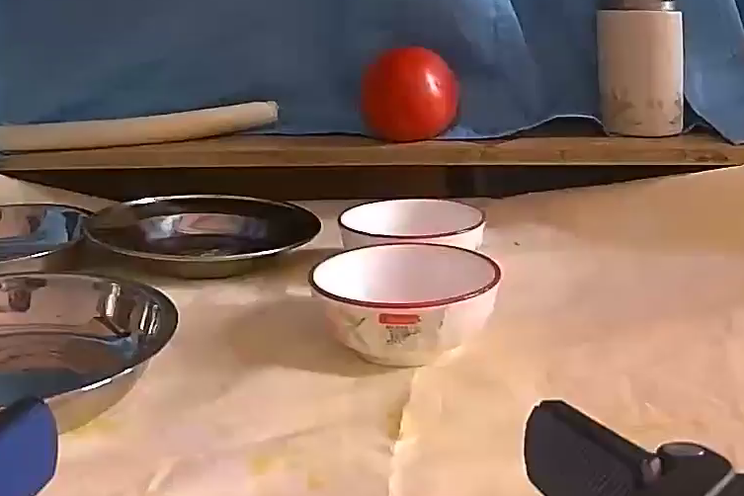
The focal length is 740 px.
Sweeping your gaze from the left side of the picture, which of the tomato at (408,94) or the white flask would you notice later?
The white flask
Which side of the tomato at (408,94), left or right in the image, would need padding to protect it from a sideways knock against the rolling pin?
Left
After swapping the rolling pin with the white flask, is the white flask on the right or left side of the rolling pin, as seen by the camera?
Left
